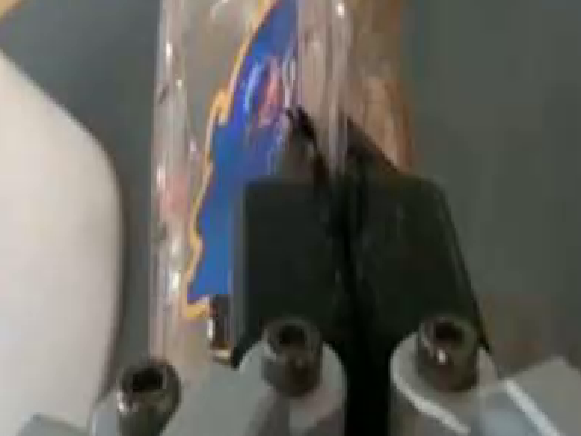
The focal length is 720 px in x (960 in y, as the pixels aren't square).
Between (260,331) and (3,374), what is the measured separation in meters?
0.218

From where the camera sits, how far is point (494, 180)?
21.6cm

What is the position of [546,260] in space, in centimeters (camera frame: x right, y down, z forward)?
(6.9, 0.8, 19.9)

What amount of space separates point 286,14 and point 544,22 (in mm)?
102

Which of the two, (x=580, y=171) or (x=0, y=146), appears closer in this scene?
(x=580, y=171)

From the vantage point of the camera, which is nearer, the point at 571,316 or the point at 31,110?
the point at 571,316

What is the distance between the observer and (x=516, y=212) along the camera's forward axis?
0.208 metres

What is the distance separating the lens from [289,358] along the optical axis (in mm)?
91

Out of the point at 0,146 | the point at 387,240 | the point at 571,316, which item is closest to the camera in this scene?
the point at 387,240

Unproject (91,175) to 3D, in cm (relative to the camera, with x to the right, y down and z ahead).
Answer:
(-9.8, -1.6, 35.1)

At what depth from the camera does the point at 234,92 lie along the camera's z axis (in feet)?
0.521

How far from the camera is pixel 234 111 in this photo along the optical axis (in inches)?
6.19

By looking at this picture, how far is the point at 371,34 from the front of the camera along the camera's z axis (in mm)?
139

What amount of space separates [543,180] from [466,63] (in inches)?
1.69

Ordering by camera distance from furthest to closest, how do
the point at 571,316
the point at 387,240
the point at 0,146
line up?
the point at 0,146 → the point at 571,316 → the point at 387,240

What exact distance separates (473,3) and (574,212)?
67mm

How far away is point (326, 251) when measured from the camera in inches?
4.36

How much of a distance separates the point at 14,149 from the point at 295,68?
0.657 feet

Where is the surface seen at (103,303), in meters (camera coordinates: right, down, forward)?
(-0.086, 0.029, 0.330)

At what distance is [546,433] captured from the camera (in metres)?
0.077

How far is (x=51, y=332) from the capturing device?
0.998ft

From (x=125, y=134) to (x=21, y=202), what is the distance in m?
0.089
